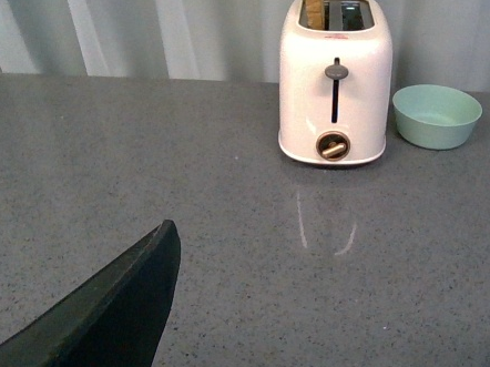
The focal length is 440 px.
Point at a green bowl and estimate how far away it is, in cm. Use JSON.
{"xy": [435, 125], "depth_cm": 55.9}
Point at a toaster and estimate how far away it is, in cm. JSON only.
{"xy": [336, 68], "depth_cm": 44.8}
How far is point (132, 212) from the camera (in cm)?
47.4
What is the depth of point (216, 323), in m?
0.359
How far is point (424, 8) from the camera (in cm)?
68.6
